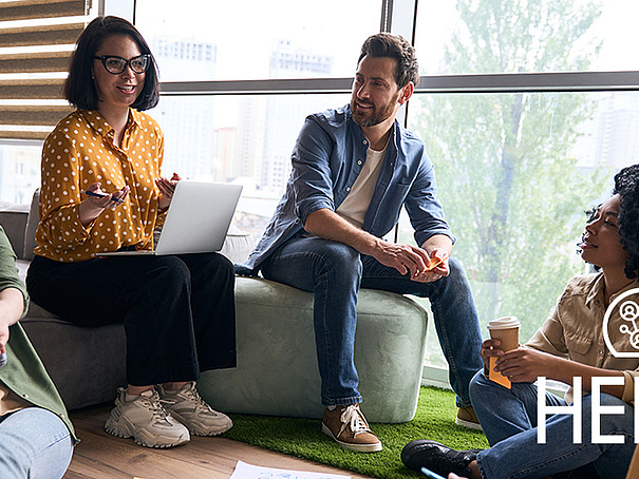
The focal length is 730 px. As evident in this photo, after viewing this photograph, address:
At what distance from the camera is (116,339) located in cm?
232

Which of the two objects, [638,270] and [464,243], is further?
[464,243]

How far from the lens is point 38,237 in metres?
2.15

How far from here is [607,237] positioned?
1.71 meters

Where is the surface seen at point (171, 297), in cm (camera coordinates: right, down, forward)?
(-41, 16, 203)

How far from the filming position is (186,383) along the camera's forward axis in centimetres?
219

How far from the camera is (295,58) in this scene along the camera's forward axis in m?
3.32

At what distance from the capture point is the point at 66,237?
6.77 feet

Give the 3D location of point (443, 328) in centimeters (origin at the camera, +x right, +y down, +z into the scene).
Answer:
(39, 28, 230)

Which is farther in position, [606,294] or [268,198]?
[268,198]

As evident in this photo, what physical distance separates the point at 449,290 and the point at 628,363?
27.8 inches

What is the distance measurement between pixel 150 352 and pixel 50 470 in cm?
52

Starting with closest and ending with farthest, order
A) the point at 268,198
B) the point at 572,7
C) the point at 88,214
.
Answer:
the point at 88,214, the point at 572,7, the point at 268,198

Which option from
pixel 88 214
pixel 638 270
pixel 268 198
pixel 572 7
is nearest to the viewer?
pixel 638 270

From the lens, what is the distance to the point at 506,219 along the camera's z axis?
2883mm

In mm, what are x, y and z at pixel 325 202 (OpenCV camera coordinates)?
(20, -117, 2277)

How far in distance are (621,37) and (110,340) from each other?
204 centimetres

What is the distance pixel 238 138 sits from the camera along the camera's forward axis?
3.54 metres

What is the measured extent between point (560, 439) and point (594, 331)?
0.29 metres

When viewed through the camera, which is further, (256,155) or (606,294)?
(256,155)

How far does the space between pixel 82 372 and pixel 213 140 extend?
5.55ft

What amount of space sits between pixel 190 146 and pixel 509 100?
1666 mm

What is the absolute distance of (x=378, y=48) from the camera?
2.36 meters
